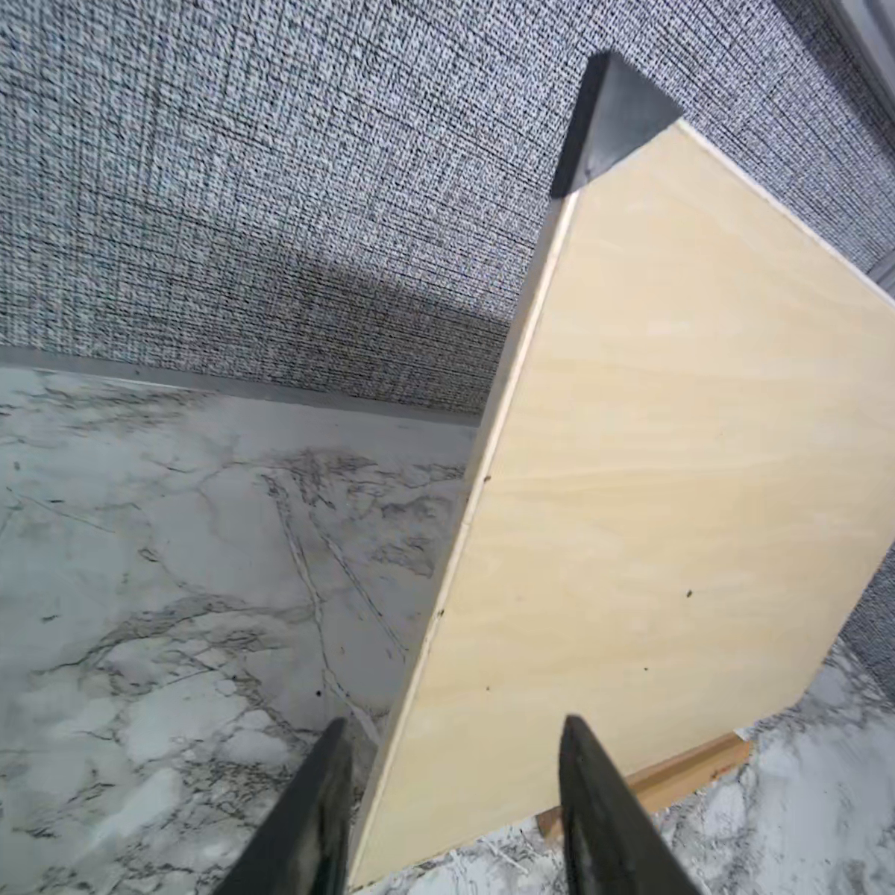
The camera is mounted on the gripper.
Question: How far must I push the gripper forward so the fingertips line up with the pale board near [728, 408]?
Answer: Approximately 0.136 meters.

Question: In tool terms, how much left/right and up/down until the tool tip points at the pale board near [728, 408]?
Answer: Roughly 0.120 meters right and 0.008 meters up.

